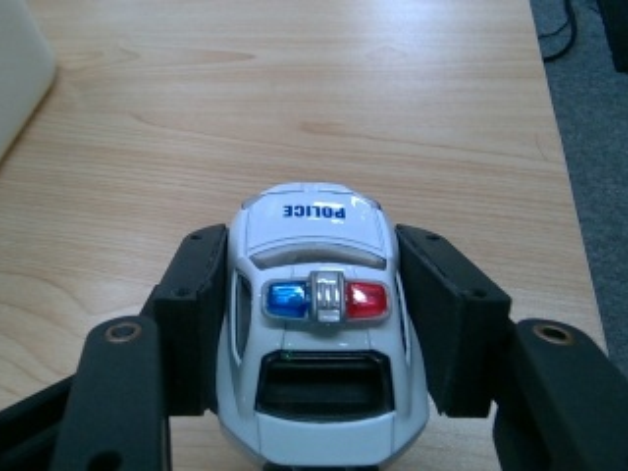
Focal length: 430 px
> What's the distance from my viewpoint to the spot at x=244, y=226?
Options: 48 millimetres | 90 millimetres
90 millimetres
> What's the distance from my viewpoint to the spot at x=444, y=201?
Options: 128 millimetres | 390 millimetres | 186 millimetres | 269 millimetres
186 millimetres
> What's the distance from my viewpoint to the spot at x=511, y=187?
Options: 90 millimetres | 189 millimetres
189 millimetres
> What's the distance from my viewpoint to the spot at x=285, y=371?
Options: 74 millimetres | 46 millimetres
74 millimetres
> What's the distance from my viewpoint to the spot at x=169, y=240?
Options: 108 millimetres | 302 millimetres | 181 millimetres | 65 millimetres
181 millimetres
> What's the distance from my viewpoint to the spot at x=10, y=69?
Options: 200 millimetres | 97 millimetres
200 millimetres
